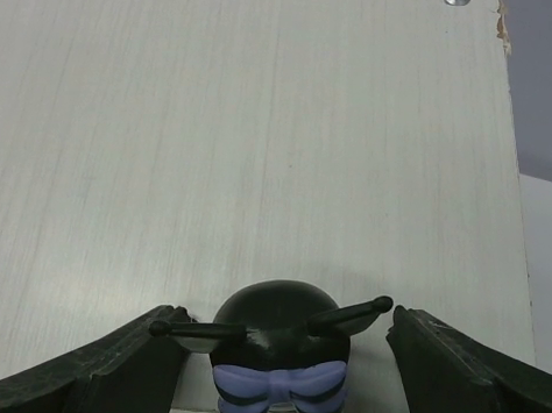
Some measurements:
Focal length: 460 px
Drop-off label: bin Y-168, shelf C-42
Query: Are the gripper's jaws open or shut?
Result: Open
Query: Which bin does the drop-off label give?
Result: The label gives bin Y-168.
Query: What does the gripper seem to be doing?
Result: Reaching to grasp an object
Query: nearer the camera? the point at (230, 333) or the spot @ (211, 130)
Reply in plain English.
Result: Going with the point at (230, 333).
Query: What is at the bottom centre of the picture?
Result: It is a shiny black, rounded figure with purple shapes on its front and two thin parts sticking out at the sides.
